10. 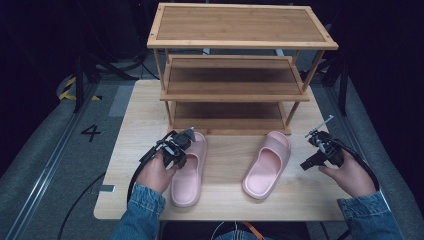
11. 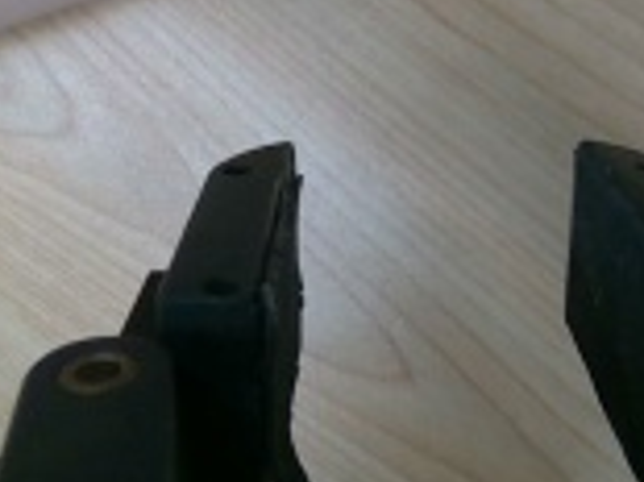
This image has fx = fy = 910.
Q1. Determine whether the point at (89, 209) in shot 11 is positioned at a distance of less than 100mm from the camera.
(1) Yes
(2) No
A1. (2)

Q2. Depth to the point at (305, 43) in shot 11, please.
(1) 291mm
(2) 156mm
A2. (2)

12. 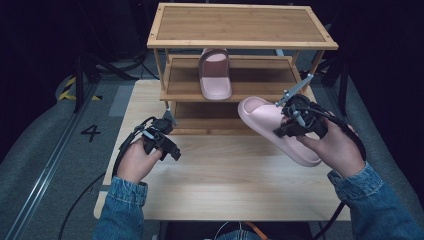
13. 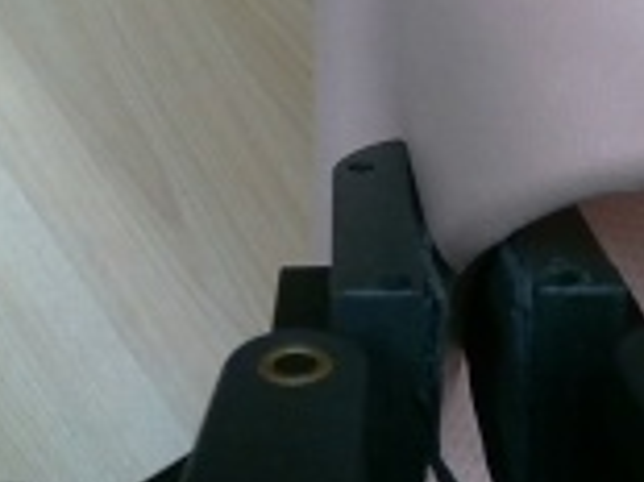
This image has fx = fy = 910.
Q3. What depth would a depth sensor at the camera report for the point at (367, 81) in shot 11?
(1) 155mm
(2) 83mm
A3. (1)

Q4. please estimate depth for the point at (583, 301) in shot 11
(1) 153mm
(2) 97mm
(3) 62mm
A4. (2)

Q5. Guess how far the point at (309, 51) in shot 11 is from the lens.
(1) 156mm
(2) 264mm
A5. (1)

